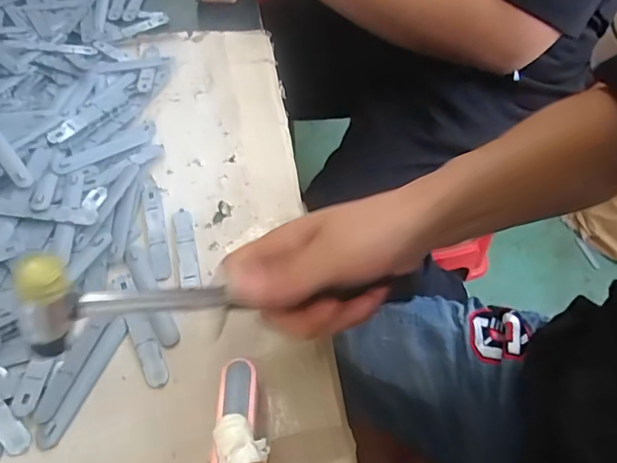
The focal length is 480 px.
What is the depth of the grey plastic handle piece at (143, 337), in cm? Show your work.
Edges: (118, 271), (161, 388)
True size ≈ 9.3 cm
Size in pixels = √((161 − 118)² + (388 − 271)²) = 125 px
Distance = focal length × true size ÷ size in pixels = 480 × 9.3 ÷ 125 = 35.7 cm
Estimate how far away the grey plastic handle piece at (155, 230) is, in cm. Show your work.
Edges: (149, 177), (162, 282)
True size ≈ 9.1 cm
Size in pixels = √((162 − 149)² + (282 − 177)²) = 106 px
Distance = focal length × true size ÷ size in pixels = 480 × 9.1 ÷ 106 = 41.2 cm
